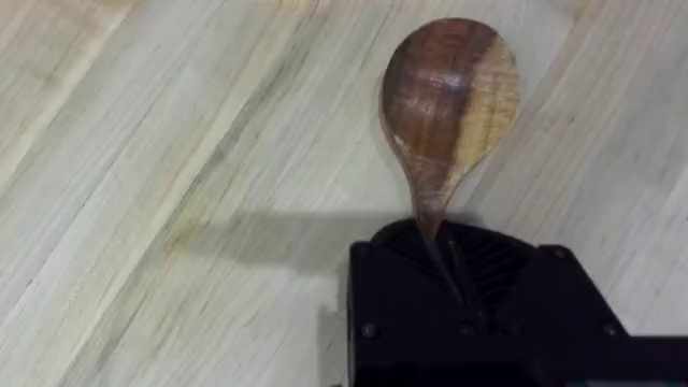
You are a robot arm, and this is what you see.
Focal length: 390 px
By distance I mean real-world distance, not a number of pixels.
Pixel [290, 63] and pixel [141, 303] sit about 16.0 centimeters from each other.
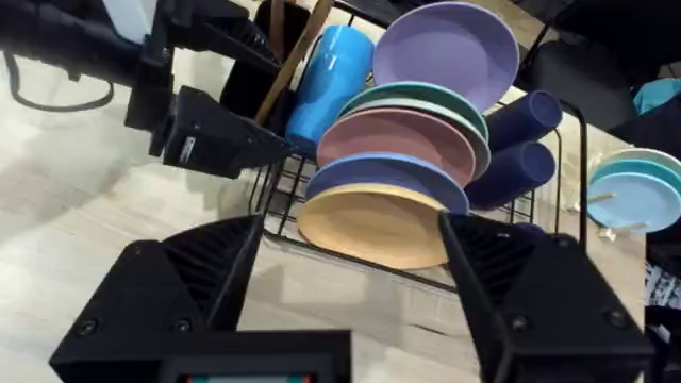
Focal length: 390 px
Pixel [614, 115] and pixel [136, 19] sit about 153.1 centimeters from each other.
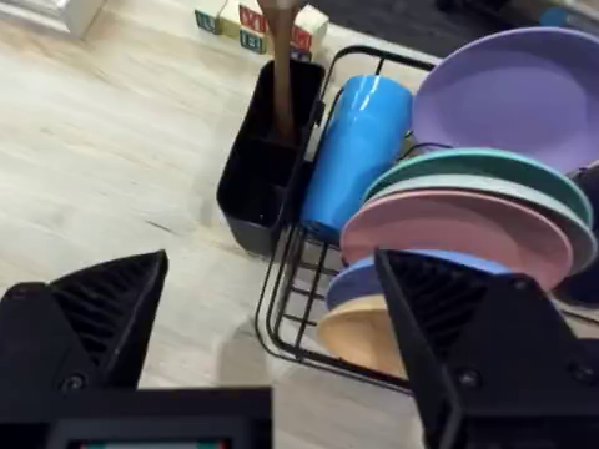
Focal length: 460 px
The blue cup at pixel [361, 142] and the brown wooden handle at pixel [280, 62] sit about 10.1 centimeters from each other.
